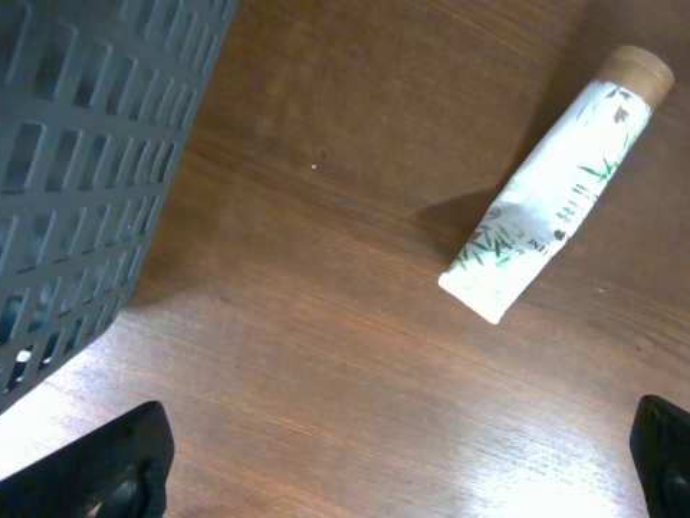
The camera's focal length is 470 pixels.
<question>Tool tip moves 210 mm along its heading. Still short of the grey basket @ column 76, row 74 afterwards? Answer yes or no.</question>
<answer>no</answer>
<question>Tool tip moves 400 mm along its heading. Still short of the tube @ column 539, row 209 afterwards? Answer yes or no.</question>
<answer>no</answer>
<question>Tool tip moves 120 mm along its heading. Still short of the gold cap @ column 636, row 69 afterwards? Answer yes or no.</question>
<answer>yes</answer>
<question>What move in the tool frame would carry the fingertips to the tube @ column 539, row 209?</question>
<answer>9.7 cm right, 4.3 cm down, 24.7 cm forward</answer>
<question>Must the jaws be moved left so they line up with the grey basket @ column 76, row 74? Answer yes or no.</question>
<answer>yes</answer>
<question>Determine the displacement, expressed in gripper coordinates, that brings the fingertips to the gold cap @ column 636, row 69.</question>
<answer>15.1 cm right, 5.0 cm up, 25.7 cm forward</answer>
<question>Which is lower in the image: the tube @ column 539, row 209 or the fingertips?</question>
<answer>the fingertips</answer>
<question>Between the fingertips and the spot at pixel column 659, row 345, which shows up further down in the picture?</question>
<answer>the fingertips</answer>
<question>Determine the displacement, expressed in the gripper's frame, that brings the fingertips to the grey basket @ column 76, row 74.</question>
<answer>12.6 cm left, 5.8 cm up, 12.1 cm forward</answer>
